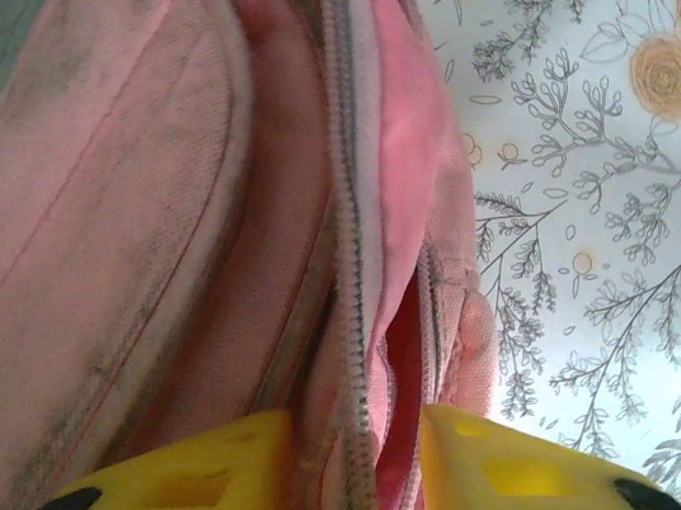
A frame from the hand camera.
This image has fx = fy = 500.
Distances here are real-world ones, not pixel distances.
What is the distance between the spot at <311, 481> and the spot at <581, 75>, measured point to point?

approx. 0.201m

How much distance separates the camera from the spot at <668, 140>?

approx. 0.216m

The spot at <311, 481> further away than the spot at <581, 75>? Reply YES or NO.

NO

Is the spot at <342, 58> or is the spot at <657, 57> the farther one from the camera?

the spot at <657, 57>

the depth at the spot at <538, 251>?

approx. 0.197m

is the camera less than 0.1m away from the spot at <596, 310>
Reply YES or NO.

NO

